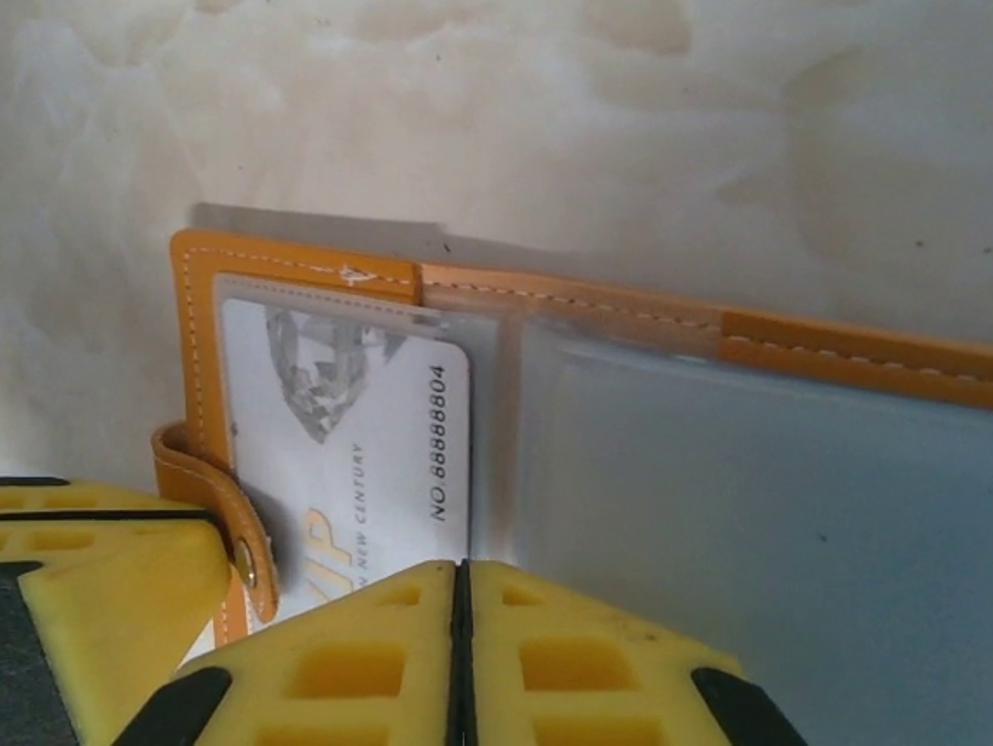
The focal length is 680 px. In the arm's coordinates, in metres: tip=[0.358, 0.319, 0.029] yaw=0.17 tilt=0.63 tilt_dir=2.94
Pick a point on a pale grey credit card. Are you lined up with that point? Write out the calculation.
Pale grey credit card: at (347, 406)
Where the gripper would land if lowered straight down: (511, 554)
Offset right in the picture ≈ -0.028 m
Offset up in the picture ≈ 0.019 m
Picture right, in the arm's axes = (cos(yaw), sin(yaw)) = (cos(0.17), sin(0.17)) = (0.986, 0.169)
Picture up, in the arm's axes = (-sin(yaw), cos(yaw)) = (-0.169, 0.986)
Move = offset right * picture right + offset up * picture up = -0.028 * (0.986, 0.169) + 0.019 * (-0.169, 0.986) = (-0.031, 0.014) m
Target = tip + move = (0.358, 0.319) + (-0.031, 0.014) = (0.327, 0.333) m
Distance to move = sqrt((-0.031)^2 + 0.014^2) = 0.034 m
Lined up (within 0.02 m)? 0.034 >= 0.02, so no
